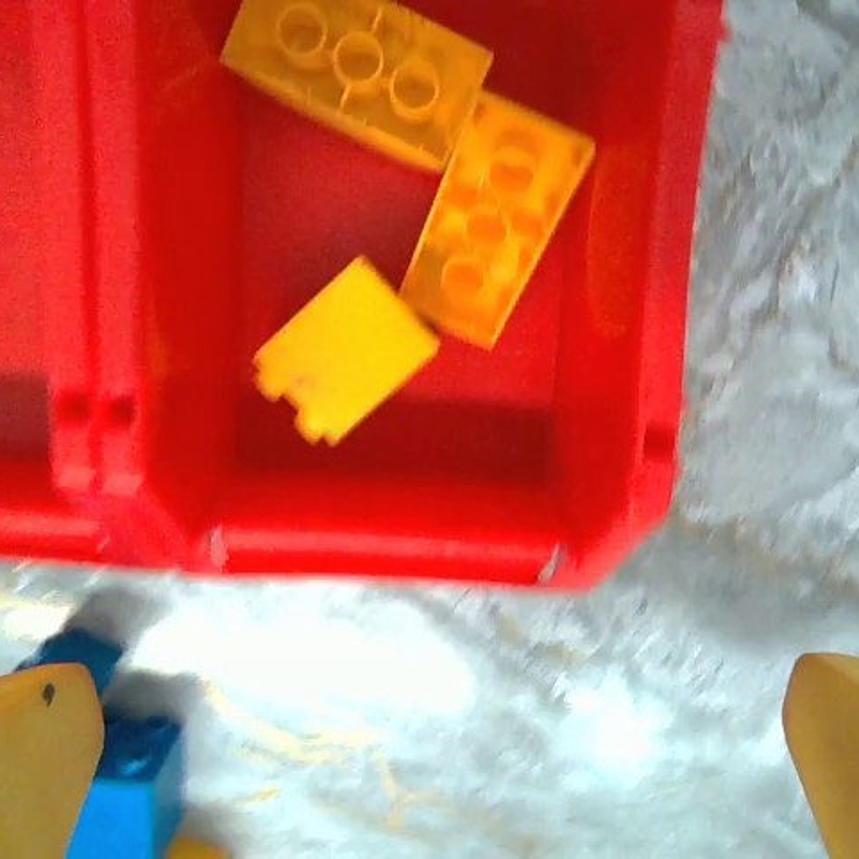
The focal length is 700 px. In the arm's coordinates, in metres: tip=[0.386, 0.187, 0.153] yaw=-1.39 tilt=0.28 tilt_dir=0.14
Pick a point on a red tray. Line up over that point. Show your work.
Red tray: pixel (97, 219)
Going straight down, the gripper lands at: (435, 492)
Offset right in the picture ≈ -0.063 m
Offset up in the picture ≈ 0.071 m
Picture right, in the arm's axes = (cos(yaw), sin(yaw)) = (cos(-1.39), sin(-1.39)) = (0.180, -0.984)
Picture up, in the arm's axes = (-sin(yaw), cos(yaw)) = (0.984, 0.180)
Move = offset right × picture right + offset up × picture up = -0.063 × (0.180, -0.984) + 0.071 × (0.984, 0.180) = (0.059, 0.075) m
Goal = tip + move = (0.386, 0.187) + (0.059, 0.075) = (0.445, 0.262) m
Distance to move = √(0.059² + 0.075²) = 0.095 m
Lined up already (within 0.02 m)? 0.095 ≥ 0.02, so no
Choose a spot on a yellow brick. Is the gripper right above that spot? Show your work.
Yellow brick: pixel (355, 344)
Going straight down, the gripper lands at: (435, 492)
Offset right in the picture ≈ -0.020 m
Offset up in the picture ≈ 0.043 m
Picture right, in the arm's axes = (cos(yaw), sin(yaw)) = (cos(-1.39), sin(-1.39)) = (0.180, -0.984)
Picture up, in the arm's axes = (-sin(yaw), cos(yaw)) = (0.984, 0.180)
Move = offset right × picture right + offset up × picture up = -0.020 × (0.180, -0.984) + 0.043 × (0.984, 0.180) = (0.039, 0.027) m
Goal = tip + move = (0.386, 0.187) + (0.039, 0.027) = (0.425, 0.214) m
Distance to move = √(0.039² + 0.027²) = 0.047 m
Lined up (within 0.02 m)? 0.047 ≥ 0.02, so no
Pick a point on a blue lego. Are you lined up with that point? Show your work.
Blue lego: pixel (72, 645)
Going straight down, the gripper lands at: (435, 492)
Offset right in the picture ≈ -0.122 m
Offset up in the picture ≈ -0.054 m
Picture right, in the arm's axes = (cos(yaw), sin(yaw)) = (cos(-1.39), sin(-1.39)) = (0.180, -0.984)
Picture up, in the arm's axes = (-sin(yaw), cos(yaw)) = (0.984, 0.180)
Move = offset right × picture right + offset up × picture up = -0.122 × (0.180, -0.984) + (-0.054) × (0.984, 0.180) = (-0.075, 0.110) m
Goal = tip + move = (0.386, 0.187) + (-0.075, 0.110) = (0.311, 0.297) m
Distance to move = √((-0.075)² + 0.110²) = 0.133 m
Lined up (within 0.02 m)? 0.133 ≥ 0.02, so no
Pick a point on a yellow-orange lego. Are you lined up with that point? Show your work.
Yellow-orange lego: pixel (518, 165)
Going straight down, the gripper lands at: (435, 492)
Offset right in the picture ≈ 0.024 m
Offset up in the picture ≈ 0.089 m
Picture right, in the arm's axes = (cos(yaw), sin(yaw)) = (cos(-1.39), sin(-1.39)) = (0.180, -0.984)
Picture up, in the arm's axes = (-sin(yaw), cos(yaw)) = (0.984, 0.180)
Move = offset right × picture right + offset up × picture up = 0.024 × (0.180, -0.984) + 0.089 × (0.984, 0.180) = (0.092, -0.008) m
Goal = tip + move = (0.386, 0.187) + (0.092, -0.008) = (0.478, 0.179) m
Distance to move = √(0.092² + (-0.008)²) = 0.092 m
Lined up (within 0.02 m)? 0.092 ≥ 0.02, so no
